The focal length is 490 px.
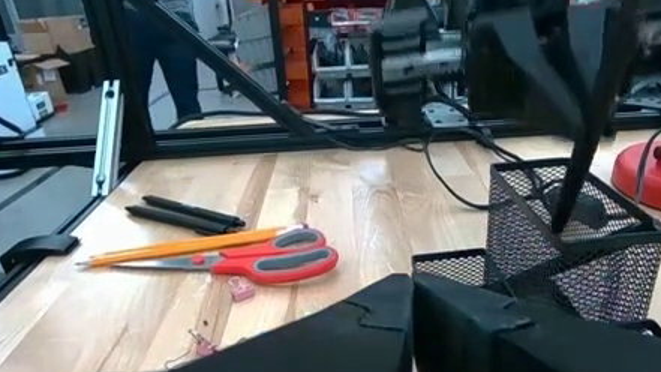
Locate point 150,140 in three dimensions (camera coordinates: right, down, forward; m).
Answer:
(-0.235, -0.060, 0.654)

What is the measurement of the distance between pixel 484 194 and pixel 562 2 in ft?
0.872

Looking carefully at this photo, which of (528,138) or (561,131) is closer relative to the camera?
(561,131)

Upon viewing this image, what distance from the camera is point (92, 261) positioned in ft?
1.379

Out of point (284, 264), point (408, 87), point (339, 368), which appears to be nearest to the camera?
point (339, 368)

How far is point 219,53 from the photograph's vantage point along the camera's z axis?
613mm

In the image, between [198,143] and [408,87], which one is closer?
[408,87]

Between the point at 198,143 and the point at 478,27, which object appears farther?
the point at 198,143

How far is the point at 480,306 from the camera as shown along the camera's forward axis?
0.075 meters

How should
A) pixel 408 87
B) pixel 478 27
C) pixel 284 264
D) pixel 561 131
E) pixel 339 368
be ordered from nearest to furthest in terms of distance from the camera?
pixel 339 368, pixel 561 131, pixel 478 27, pixel 408 87, pixel 284 264

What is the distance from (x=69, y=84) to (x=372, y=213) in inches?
163.36

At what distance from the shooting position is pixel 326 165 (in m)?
0.596

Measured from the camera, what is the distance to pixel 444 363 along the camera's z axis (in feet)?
0.254

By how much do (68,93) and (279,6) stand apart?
95.85 inches

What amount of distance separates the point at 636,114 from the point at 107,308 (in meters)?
0.675

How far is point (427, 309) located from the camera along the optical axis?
0.085m

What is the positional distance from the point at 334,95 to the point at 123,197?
1.850 meters

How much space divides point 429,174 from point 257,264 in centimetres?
24.8

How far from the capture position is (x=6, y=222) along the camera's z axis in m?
2.410

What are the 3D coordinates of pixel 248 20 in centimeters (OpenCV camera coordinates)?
(-41.1, -83.5, 250.6)

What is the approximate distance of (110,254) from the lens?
42.6 centimetres

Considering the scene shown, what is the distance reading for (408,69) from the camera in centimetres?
28.7

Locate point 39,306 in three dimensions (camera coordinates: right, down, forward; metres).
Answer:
(-0.217, 0.091, 0.369)
